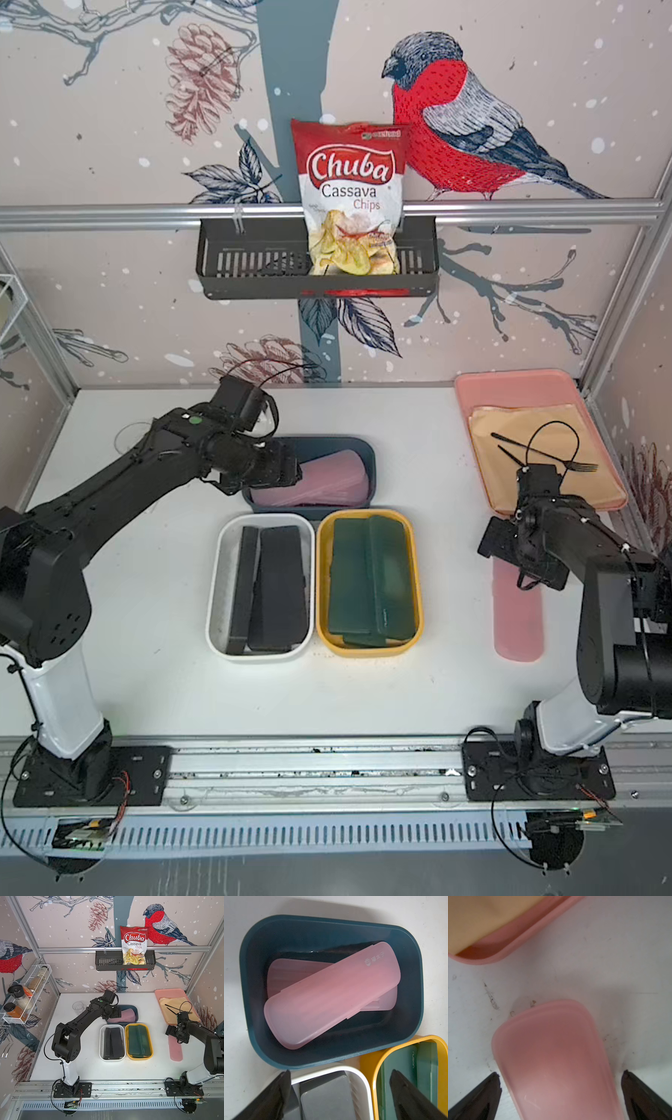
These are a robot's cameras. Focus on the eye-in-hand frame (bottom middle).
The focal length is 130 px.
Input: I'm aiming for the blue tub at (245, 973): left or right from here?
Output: left
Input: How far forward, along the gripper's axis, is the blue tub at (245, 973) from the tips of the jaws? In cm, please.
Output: 6.6
